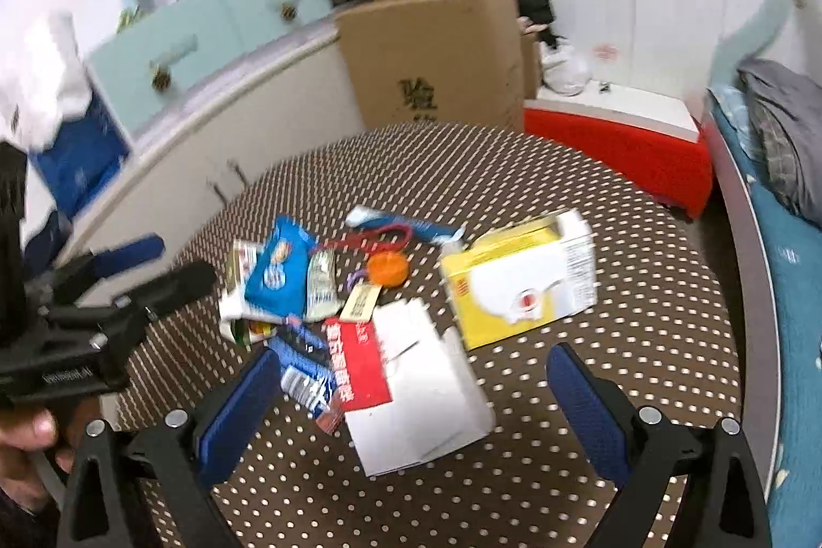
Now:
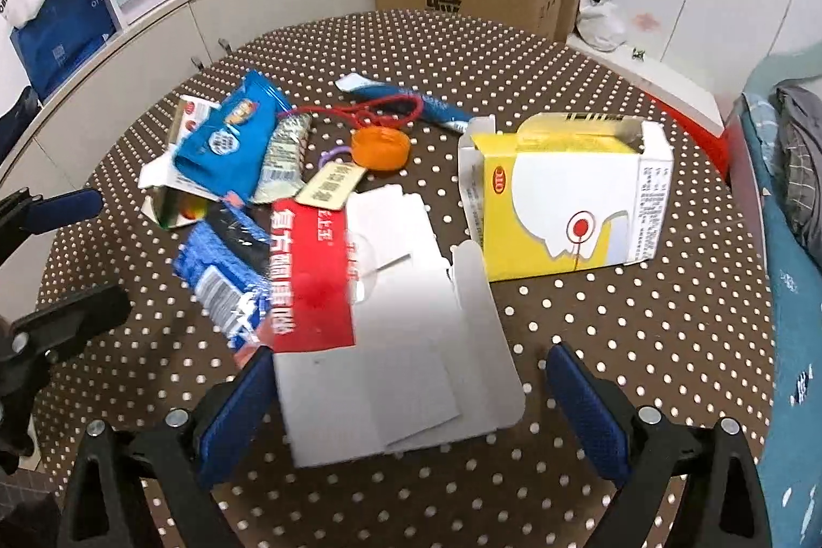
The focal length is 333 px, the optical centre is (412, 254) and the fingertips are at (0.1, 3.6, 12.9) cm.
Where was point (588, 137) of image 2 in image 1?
[523, 236]
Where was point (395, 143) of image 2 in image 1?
[398, 263]
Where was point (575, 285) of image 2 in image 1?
[534, 338]
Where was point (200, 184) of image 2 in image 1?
[266, 312]
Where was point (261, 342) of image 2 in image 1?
[332, 409]
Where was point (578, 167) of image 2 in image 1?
[515, 262]
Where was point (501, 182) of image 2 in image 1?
[464, 288]
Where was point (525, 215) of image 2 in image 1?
[485, 303]
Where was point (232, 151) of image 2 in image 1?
[282, 283]
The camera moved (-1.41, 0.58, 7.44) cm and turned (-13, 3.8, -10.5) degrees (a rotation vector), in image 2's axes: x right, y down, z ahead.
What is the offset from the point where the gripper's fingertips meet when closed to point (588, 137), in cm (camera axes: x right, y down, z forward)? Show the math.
In image 1: (523, 236)
Lens distortion: too large to triangulate
Depth by eye ≈ 11.6 cm
Right of the camera ≈ 7.1 cm
Down from the camera ≈ -4.7 cm
From the fingertips = (right, down, depth) - fingertips = (7.1, -4.7, 11.6) - (0.1, 3.6, 12.9) = (7.0, -8.3, -1.3) cm
Between the fingers? no
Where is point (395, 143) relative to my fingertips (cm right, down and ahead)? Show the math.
In image 1: (398, 263)
Lens distortion: too large to triangulate
Depth by eye ≈ 15.9 cm
Right of the camera ≈ -0.8 cm
Down from the camera ≈ -5.5 cm
From the fingertips = (right, down, depth) - fingertips = (-0.8, -5.5, 15.9) - (0.1, 3.6, 12.9) = (-0.9, -9.1, 3.0) cm
Between the fingers? no
